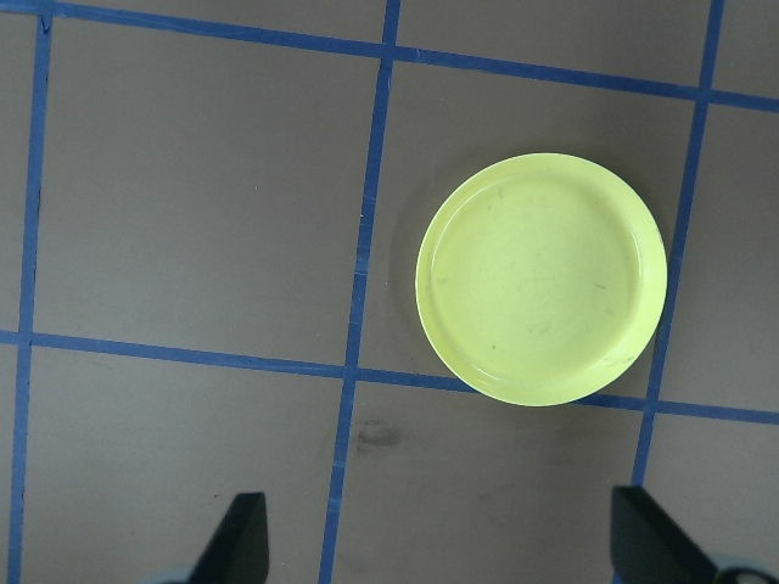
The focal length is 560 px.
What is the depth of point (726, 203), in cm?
42.7
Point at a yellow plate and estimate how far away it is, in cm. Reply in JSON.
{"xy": [542, 260], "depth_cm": 42.4}
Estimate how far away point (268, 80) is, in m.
0.405
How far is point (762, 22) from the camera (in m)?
0.411
